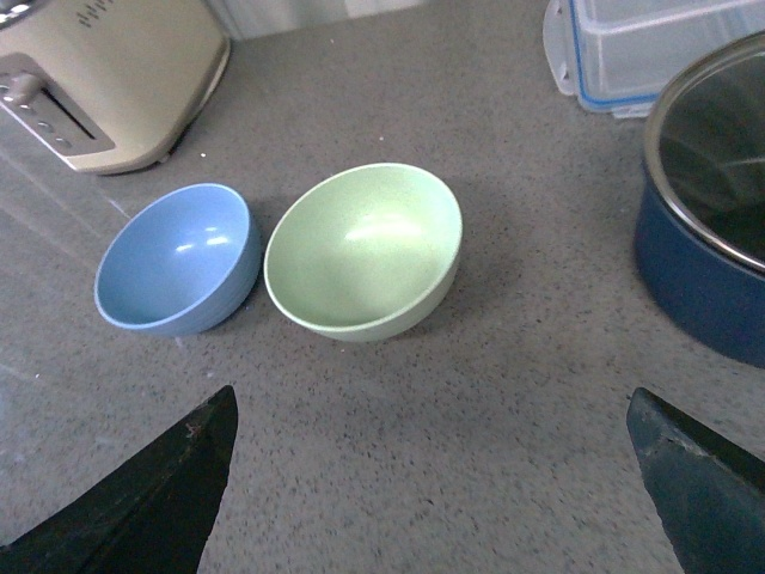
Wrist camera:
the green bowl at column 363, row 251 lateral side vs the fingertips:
left
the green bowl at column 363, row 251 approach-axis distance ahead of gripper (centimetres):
24.6
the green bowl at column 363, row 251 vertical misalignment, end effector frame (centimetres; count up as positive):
-8.1
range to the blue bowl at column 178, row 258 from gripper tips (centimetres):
35.6
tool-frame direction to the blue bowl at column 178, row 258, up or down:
down
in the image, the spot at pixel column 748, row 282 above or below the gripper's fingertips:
above
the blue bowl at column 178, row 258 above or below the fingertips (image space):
above
